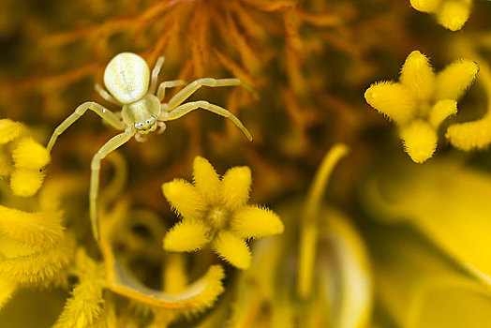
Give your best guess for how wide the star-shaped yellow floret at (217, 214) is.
1.0 cm.
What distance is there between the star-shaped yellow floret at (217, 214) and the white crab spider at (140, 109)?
1.6 cm.
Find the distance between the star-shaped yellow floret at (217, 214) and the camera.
8.7 cm.
